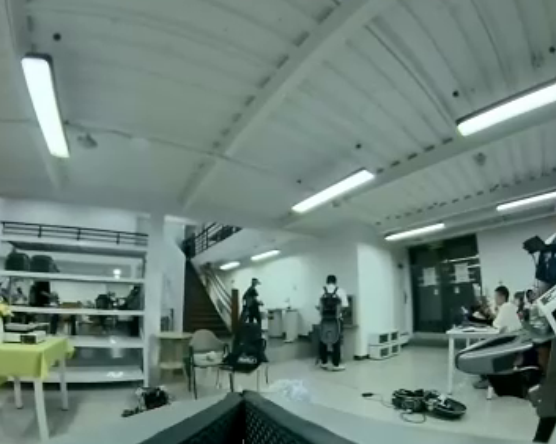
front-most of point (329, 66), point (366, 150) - point (329, 66)
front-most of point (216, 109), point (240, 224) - point (216, 109)
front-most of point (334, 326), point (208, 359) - point (208, 359)
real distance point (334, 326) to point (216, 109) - 3.6 m
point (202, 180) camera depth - 2.9 m
